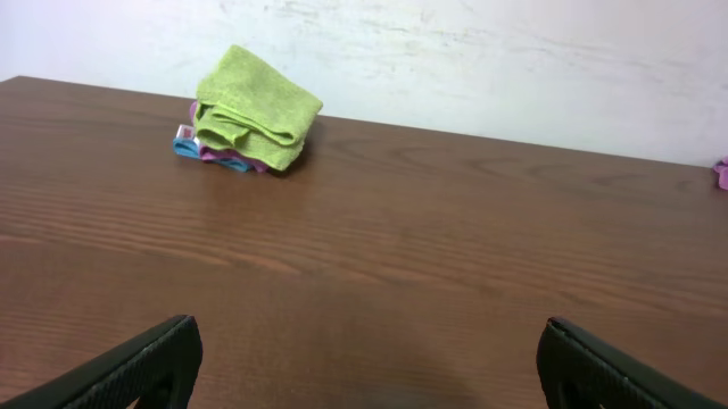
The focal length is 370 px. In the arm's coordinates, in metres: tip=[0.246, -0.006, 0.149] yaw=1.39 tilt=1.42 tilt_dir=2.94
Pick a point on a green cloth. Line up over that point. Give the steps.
Green cloth: pixel (256, 113)
Going straight down, the gripper lands: below the image
Error right in the image ≈ -0.113 m
Error up in the image ≈ 0.335 m
Image right, in the arm's axes = (cos(yaw), sin(yaw)) = (cos(1.39), sin(1.39)) = (0.180, 0.984)
Image up, in the arm's axes = (-sin(yaw), cos(yaw)) = (-0.984, 0.180)
Move = error right * image right + error up * image up = -0.113 * (0.180, 0.984) + 0.335 * (-0.984, 0.180) = (-0.350, -0.051) m
New position = tip + move = (0.246, -0.006) + (-0.350, -0.051) = (-0.104, -0.057) m
Distance to move = sqrt((-0.350)^2 + (-0.051)^2) = 0.354 m
Lined up already (within 0.02 m)? 0.354 >= 0.02, so no
